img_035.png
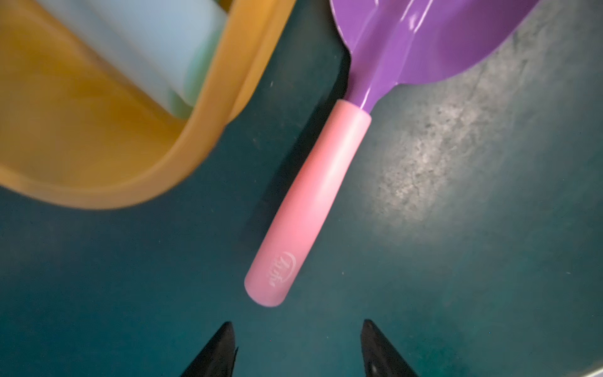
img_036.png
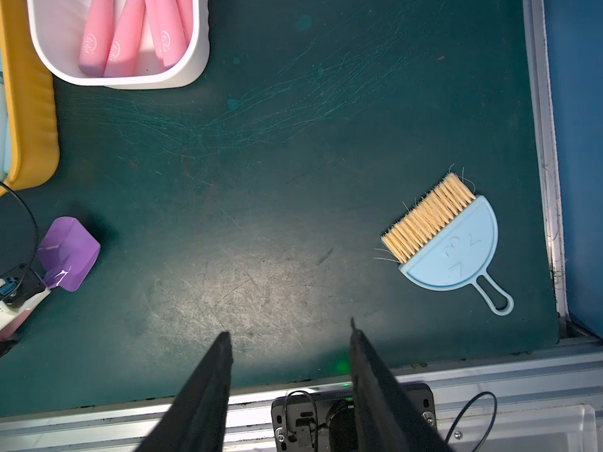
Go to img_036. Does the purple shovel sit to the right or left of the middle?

left

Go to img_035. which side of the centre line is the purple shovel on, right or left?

right

